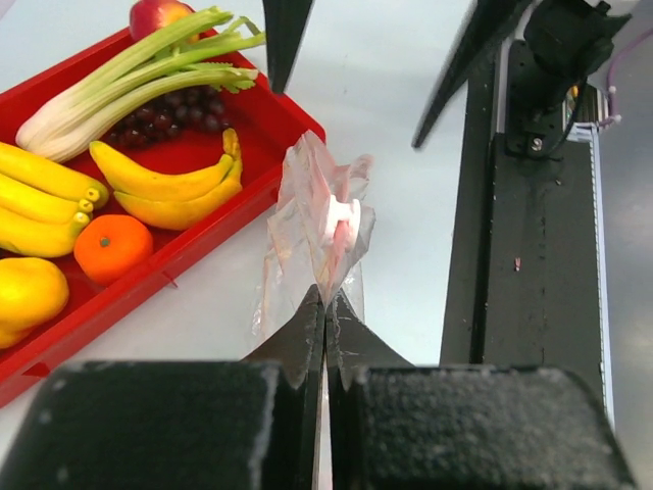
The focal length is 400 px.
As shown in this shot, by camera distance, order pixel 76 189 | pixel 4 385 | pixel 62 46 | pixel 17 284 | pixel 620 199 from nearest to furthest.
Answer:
1. pixel 4 385
2. pixel 17 284
3. pixel 76 189
4. pixel 620 199
5. pixel 62 46

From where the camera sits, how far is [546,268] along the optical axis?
44.2cm

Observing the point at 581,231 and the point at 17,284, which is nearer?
the point at 17,284

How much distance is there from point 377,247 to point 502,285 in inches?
5.64

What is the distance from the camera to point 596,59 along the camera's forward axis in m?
0.416

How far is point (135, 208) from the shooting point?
16.33 inches

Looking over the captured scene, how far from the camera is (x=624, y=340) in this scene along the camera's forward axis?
0.412 meters

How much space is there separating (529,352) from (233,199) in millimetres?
337

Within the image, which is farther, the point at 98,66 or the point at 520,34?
the point at 520,34

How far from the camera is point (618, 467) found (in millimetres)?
30

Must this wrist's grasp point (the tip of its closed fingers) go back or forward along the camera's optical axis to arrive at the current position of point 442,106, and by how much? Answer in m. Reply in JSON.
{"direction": "forward", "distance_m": 0.032}

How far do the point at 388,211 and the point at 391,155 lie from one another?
8.1cm

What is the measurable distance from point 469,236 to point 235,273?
273 millimetres

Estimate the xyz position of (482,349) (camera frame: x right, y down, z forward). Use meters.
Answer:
(0.157, 0.105, 0.411)

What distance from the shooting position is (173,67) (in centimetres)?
43.0

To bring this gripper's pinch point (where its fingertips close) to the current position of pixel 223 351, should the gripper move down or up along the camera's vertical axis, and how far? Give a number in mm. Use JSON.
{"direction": "down", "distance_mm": 88}

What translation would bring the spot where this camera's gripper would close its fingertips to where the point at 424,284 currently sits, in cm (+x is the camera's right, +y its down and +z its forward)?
(10.6, 2.2, 28.9)

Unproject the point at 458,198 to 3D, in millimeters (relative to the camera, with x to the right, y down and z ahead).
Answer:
(157, -61, 486)

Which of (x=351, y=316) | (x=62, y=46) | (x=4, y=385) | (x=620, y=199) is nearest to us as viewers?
(x=351, y=316)

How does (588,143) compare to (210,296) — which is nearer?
(210,296)

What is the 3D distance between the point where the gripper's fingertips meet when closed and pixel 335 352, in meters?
0.062

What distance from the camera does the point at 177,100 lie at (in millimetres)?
473

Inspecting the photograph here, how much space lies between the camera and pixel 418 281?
44.0cm

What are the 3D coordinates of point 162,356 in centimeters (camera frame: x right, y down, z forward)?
(-17.0, 11.0, 40.3)

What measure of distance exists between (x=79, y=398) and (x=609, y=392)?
485 millimetres

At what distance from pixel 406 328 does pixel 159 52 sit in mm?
395

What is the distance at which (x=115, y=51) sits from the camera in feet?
1.562
